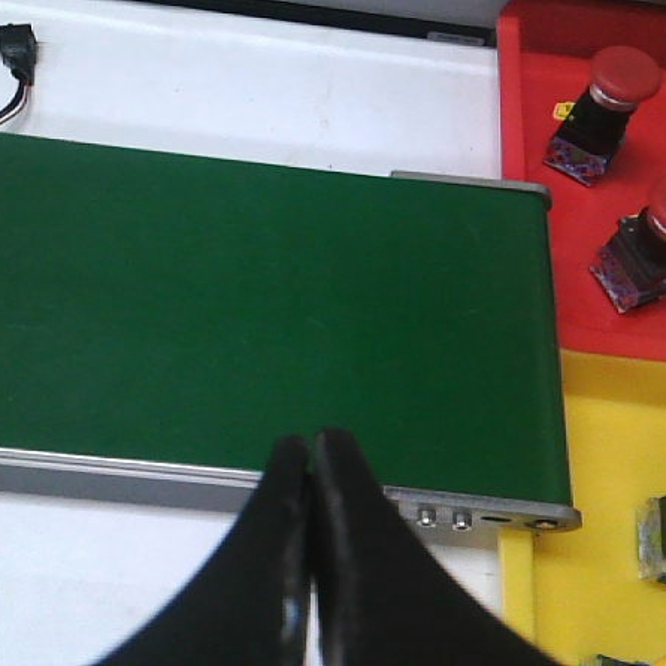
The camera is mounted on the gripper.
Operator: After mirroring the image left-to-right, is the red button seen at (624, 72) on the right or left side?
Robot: Left
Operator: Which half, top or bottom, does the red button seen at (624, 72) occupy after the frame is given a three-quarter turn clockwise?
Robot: Top
